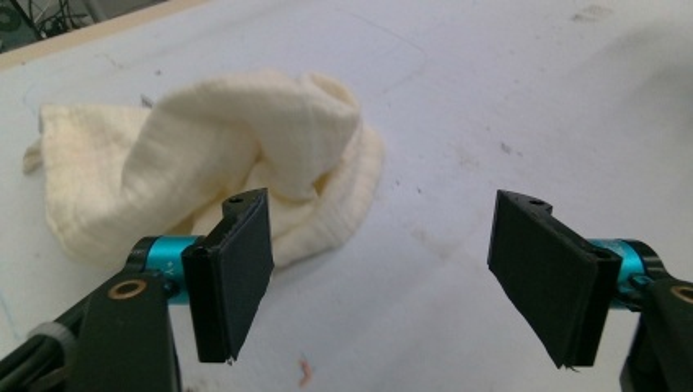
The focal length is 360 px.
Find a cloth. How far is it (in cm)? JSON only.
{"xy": [203, 154], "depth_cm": 15.9}
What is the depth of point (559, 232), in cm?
7.8
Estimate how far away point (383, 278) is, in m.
0.18
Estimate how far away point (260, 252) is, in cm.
9.4
